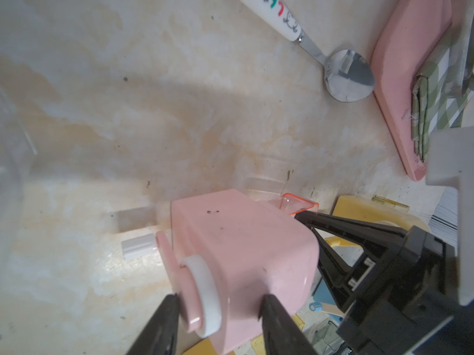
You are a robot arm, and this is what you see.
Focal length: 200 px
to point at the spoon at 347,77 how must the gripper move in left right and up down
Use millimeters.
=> right: 117 millimetres; up: 87 millimetres
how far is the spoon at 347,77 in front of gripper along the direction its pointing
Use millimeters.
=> 129 millimetres
